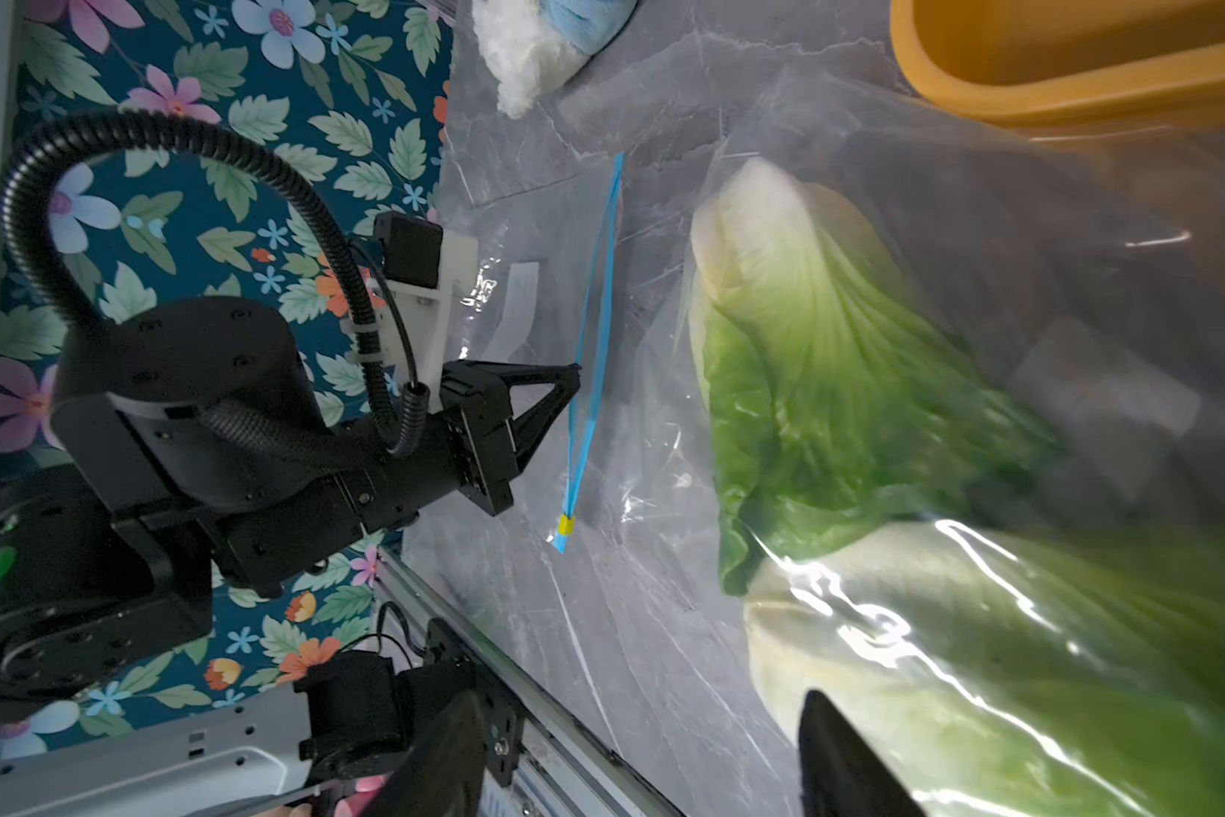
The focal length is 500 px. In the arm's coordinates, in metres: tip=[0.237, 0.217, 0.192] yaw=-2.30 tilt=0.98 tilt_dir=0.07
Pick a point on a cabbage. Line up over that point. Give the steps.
Cabbage: at (862, 422)
Where the gripper would land: (828, 645)
Offset right in the picture ≈ 0.013 m
Offset up in the picture ≈ 0.062 m
Picture right, in the arm's axes = (cos(yaw), sin(yaw)) = (cos(-2.30), sin(-2.30)) = (-0.666, -0.746)
Picture up, in the arm's axes = (-sin(yaw), cos(yaw)) = (0.746, -0.666)
Move = offset right * picture right + offset up * picture up = 0.013 * (-0.666, -0.746) + 0.062 * (0.746, -0.666) = (0.038, -0.051) m
Goal = tip + move = (0.237, 0.217) + (0.038, -0.051) = (0.275, 0.166) m
Length of the move = sqrt(0.038^2 + (-0.051)^2) = 0.064 m
Lined up to begin with (within 0.02 m)? 0.064 >= 0.02, so no
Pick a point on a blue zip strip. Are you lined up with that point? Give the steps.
Blue zip strip: at (609, 218)
Where the gripper would land: (828, 645)
Offset right in the picture ≈ -0.205 m
Offset up in the picture ≈ 0.254 m
Picture right, in the arm's axes = (cos(yaw), sin(yaw)) = (cos(-2.30), sin(-2.30)) = (-0.666, -0.746)
Picture up, in the arm's axes = (-sin(yaw), cos(yaw)) = (0.746, -0.666)
Move = offset right * picture right + offset up * picture up = -0.205 * (-0.666, -0.746) + 0.254 * (0.746, -0.666) = (0.326, -0.016) m
Goal = tip + move = (0.237, 0.217) + (0.326, -0.016) = (0.563, 0.201) m
Length of the move = sqrt(0.326^2 + (-0.016)^2) = 0.326 m
Lined up (within 0.02 m)? 0.326 >= 0.02, so no
